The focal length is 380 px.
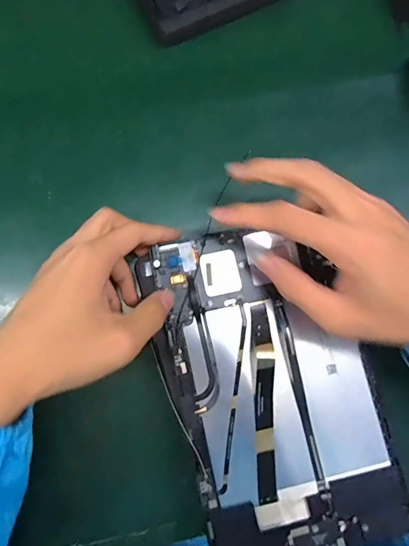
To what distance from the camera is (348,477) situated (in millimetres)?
310

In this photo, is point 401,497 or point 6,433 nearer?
point 6,433

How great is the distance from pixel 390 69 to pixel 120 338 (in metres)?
0.364

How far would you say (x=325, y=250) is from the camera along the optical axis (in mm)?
250

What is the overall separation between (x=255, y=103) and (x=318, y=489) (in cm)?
31.8

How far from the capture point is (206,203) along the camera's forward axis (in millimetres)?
354

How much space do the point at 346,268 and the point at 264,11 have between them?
0.275 meters

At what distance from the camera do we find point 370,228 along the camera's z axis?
247 millimetres

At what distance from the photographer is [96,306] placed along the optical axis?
9.36 inches

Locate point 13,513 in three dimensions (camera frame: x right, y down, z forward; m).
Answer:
(-0.118, 0.143, 0.238)

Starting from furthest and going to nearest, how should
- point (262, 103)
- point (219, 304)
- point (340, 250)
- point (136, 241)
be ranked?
point (262, 103)
point (219, 304)
point (136, 241)
point (340, 250)

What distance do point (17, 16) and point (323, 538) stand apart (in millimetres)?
513

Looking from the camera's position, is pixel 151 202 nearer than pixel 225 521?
No

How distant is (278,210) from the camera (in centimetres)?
25.4

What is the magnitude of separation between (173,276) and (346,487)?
0.660 ft

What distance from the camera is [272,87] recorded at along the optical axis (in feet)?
1.164

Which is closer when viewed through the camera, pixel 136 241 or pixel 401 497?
pixel 136 241

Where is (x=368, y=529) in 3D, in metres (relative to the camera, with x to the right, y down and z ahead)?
(0.114, 0.178, 0.303)

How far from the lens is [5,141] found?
13.02 inches

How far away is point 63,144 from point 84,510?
1.024 feet

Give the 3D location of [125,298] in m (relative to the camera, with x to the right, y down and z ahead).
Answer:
(-0.066, 0.017, 0.306)

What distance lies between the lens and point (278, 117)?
34.9 cm

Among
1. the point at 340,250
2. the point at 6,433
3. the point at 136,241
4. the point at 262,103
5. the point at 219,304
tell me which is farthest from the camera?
the point at 262,103
